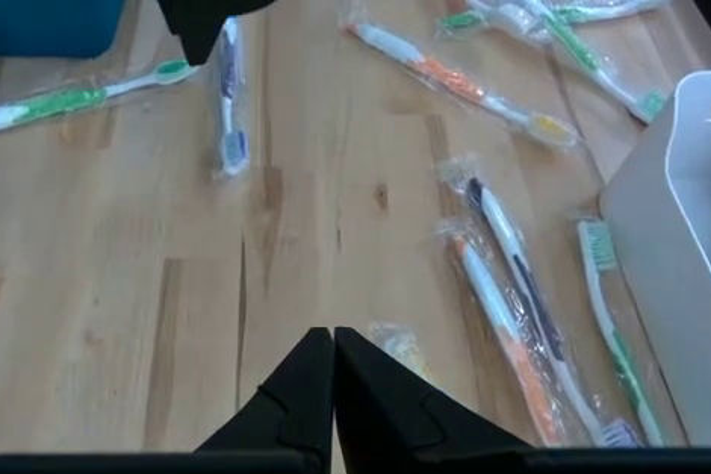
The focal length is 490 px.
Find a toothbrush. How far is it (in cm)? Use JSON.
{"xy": [545, 127], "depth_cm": 31.0}
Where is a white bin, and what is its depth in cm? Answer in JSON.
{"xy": [669, 197], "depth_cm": 23.7}
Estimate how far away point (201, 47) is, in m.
0.286
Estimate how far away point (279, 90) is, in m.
0.340
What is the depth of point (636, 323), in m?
0.261
